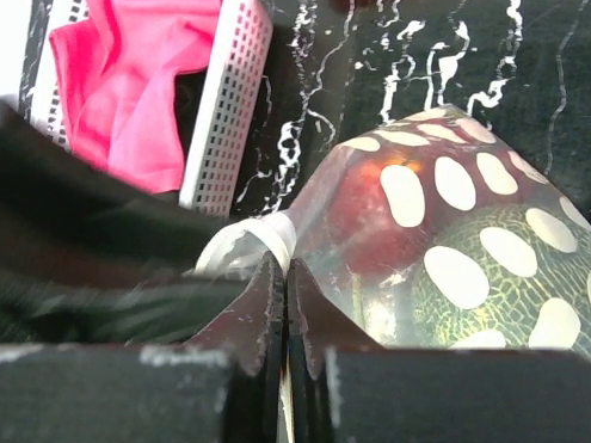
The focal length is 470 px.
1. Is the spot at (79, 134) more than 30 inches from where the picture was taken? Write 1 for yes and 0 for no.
0
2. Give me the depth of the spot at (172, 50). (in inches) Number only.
17.7
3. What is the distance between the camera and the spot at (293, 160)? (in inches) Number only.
17.6
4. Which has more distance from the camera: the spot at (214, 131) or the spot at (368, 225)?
spot at (214, 131)
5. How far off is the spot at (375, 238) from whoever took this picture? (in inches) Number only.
7.2
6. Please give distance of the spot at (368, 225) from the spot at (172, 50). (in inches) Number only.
13.8
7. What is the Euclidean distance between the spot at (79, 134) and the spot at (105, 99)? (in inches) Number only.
1.8
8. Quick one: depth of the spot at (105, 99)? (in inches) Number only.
19.5
